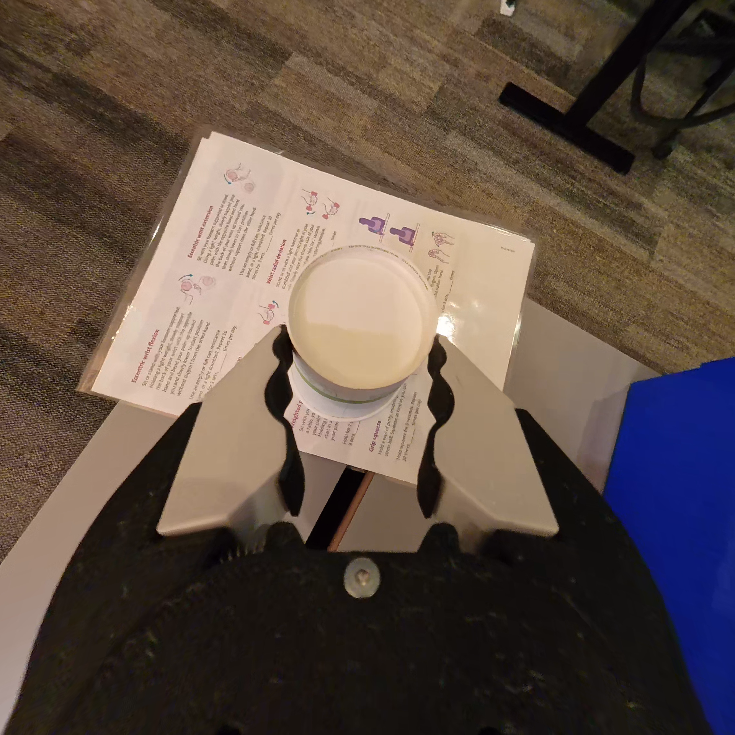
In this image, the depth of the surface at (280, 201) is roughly 9.6 inches.
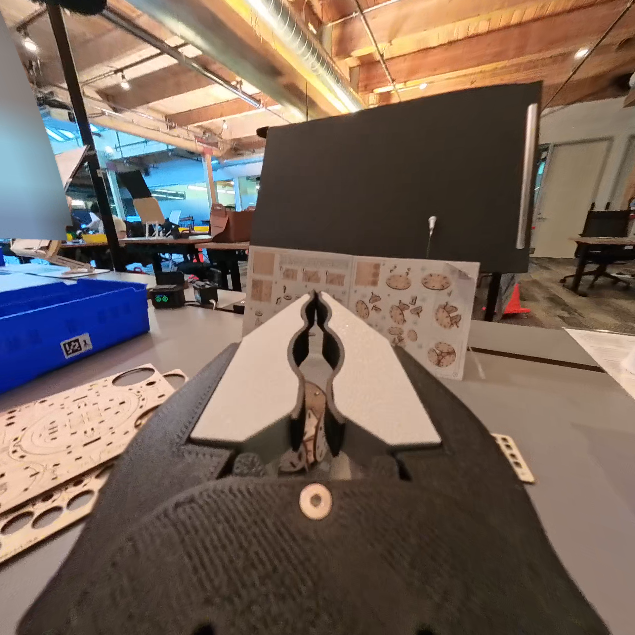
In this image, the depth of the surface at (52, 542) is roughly 7.6 inches.
